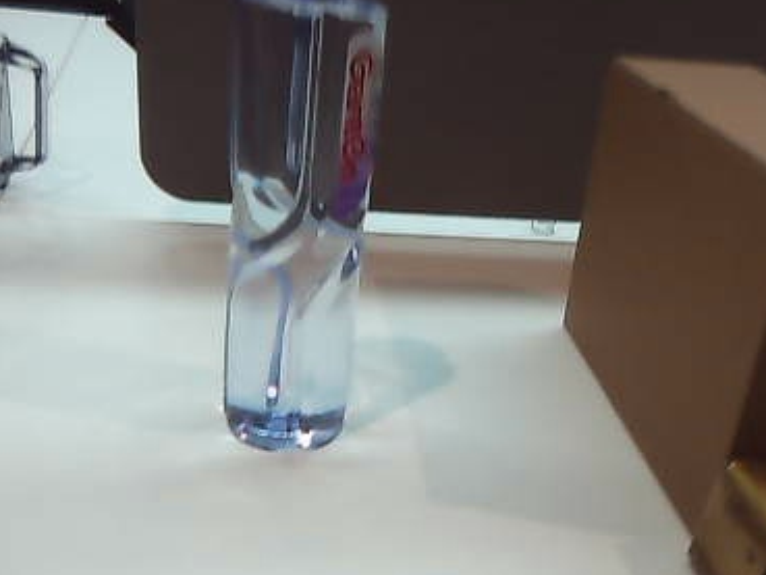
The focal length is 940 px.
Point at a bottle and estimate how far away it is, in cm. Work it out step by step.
Location: (302, 179)
Endpoints: (231, 177), (370, 185)
Apparent size = √((370 − 231)² + (185 − 177)²) = 139 px
Physical size ≈ 6.1 cm
Depth = focal length × physical size ÷ apparent size = 940 × 6.1 ÷ 139 = 41.3 cm
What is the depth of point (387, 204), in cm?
72.1
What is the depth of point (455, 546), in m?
0.426
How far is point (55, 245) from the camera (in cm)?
64.5
